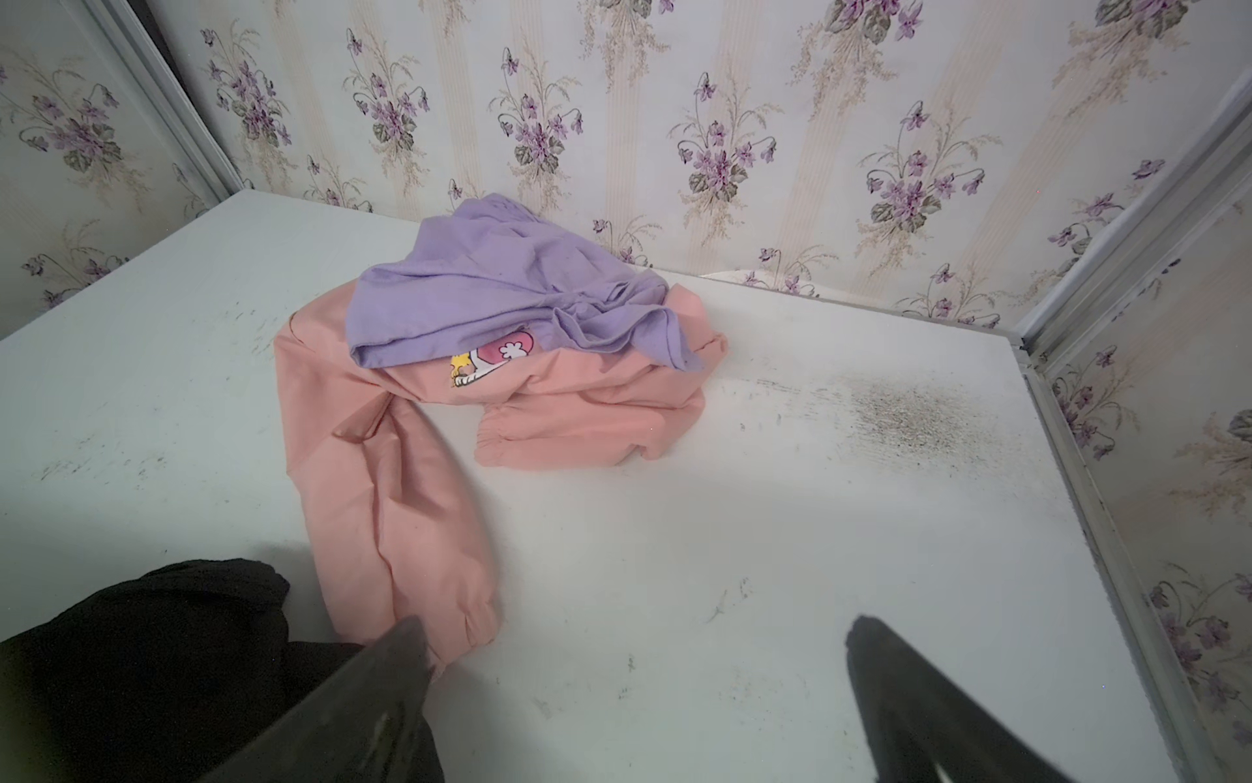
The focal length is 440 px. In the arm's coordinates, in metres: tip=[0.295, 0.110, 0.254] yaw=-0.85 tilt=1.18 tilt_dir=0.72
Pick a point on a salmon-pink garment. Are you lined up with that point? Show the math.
Salmon-pink garment: at (576, 409)
Going straight down, the gripper lands at: (627, 740)
Error right in the image ≈ -0.045 m
Error up in the image ≈ 0.211 m
Image right, in the arm's axes = (cos(yaw), sin(yaw)) = (cos(-0.85), sin(-0.85)) = (0.660, -0.751)
Image up, in the arm's axes = (-sin(yaw), cos(yaw)) = (0.751, 0.660)
Move = error right × image right + error up × image up = -0.045 × (0.660, -0.751) + 0.211 × (0.751, 0.660) = (0.129, 0.173) m
Target = tip + move = (0.295, 0.110) + (0.129, 0.173) = (0.424, 0.283) m
Length of the move = √(0.129² + 0.173²) = 0.216 m
Lined up (within 0.02 m)? 0.216 ≥ 0.02, so no
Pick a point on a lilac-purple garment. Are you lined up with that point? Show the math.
Lilac-purple garment: at (497, 270)
Going straight down, the gripper lands at: (627, 740)
Error right in the image ≈ -0.128 m
Error up in the image ≈ 0.340 m
Image right, in the arm's axes = (cos(yaw), sin(yaw)) = (cos(-0.85), sin(-0.85)) = (0.660, -0.751)
Image up, in the arm's axes = (-sin(yaw), cos(yaw)) = (0.751, 0.660)
Move = error right × image right + error up × image up = -0.128 × (0.660, -0.751) + 0.340 × (0.751, 0.660) = (0.171, 0.321) m
Target = tip + move = (0.295, 0.110) + (0.171, 0.321) = (0.466, 0.431) m
Length of the move = √(0.171² + 0.321²) = 0.364 m
Lined up (within 0.02 m)? 0.364 ≥ 0.02, so no
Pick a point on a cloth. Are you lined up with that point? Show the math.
Cloth: at (163, 670)
Going straight down, the gripper lands at: (627, 740)
Error right in the image ≈ -0.256 m
Error up in the image ≈ 0.025 m
Image right, in the arm's axes = (cos(yaw), sin(yaw)) = (cos(-0.85), sin(-0.85)) = (0.660, -0.751)
Image up, in the arm's axes = (-sin(yaw), cos(yaw)) = (0.751, 0.660)
Move = error right × image right + error up × image up = -0.256 × (0.660, -0.751) + 0.025 × (0.751, 0.660) = (-0.150, 0.209) m
Target = tip + move = (0.295, 0.110) + (-0.150, 0.209) = (0.145, 0.319) m
Length of the move = √((-0.150)² + 0.209²) = 0.257 m
Lined up (within 0.02 m)? 0.257 ≥ 0.02, so no
